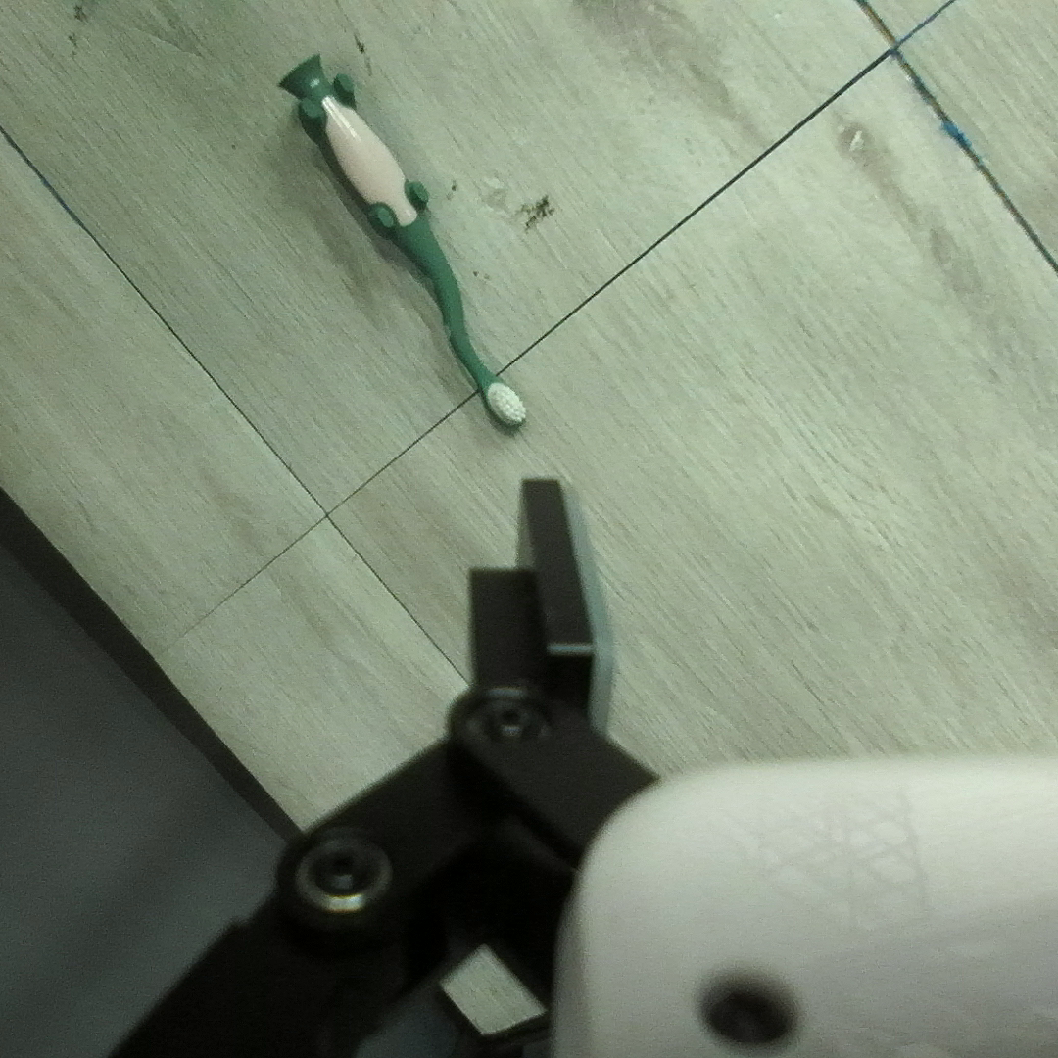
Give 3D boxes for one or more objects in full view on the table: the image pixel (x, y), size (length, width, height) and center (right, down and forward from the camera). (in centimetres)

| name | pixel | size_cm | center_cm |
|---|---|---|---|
| green toothbrush | [397, 204] | [16.7, 2.2, 1.9] | [-4.5, -11.7, 43.6] |

